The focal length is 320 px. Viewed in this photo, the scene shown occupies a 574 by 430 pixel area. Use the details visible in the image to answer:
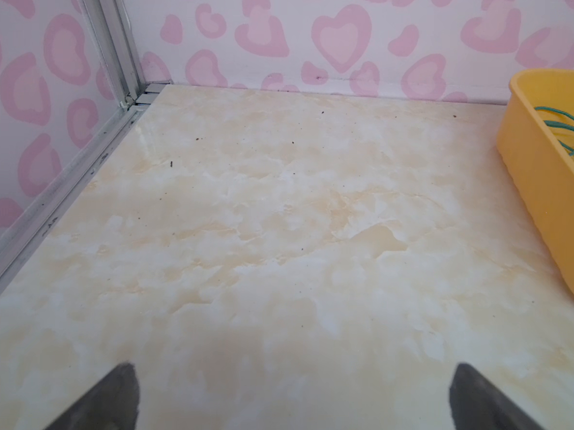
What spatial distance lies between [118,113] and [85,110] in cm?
4.4

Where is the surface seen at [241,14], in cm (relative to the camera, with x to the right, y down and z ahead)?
(-5.7, -23.5, 39.5)

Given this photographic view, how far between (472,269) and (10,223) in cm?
41.6

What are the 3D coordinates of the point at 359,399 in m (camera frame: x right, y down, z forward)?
(0.041, 0.096, 0.187)

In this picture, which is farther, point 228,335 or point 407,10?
point 407,10

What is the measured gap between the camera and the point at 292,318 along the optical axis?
0.217 m

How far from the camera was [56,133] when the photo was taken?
36.6 centimetres

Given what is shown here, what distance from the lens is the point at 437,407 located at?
7.23 inches

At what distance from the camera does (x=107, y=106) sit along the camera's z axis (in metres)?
0.437

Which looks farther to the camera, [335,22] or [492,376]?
[335,22]

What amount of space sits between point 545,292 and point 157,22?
488mm

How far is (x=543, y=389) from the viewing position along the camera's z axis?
0.619 ft

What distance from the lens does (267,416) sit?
0.182m

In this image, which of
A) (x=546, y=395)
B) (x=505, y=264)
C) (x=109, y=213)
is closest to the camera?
(x=546, y=395)

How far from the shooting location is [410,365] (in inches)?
7.78

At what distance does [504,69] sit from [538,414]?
1.236ft

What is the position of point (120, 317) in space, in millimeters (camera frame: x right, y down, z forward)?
(-109, 62, 219)

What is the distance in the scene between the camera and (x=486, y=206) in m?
0.278

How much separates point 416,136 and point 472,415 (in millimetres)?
305

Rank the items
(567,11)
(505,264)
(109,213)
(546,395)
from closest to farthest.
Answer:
(546,395) < (505,264) < (109,213) < (567,11)

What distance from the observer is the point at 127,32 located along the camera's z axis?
1.374 feet

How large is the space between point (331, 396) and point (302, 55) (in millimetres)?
372

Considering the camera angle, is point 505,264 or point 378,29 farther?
point 378,29
